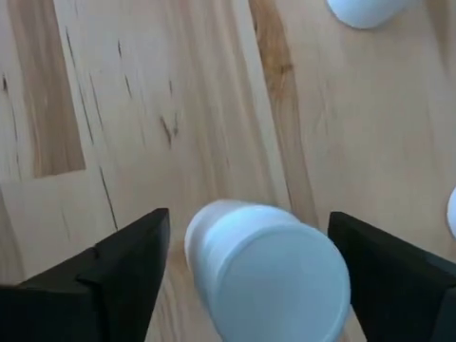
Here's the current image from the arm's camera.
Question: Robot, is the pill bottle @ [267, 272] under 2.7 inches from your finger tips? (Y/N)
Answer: Y

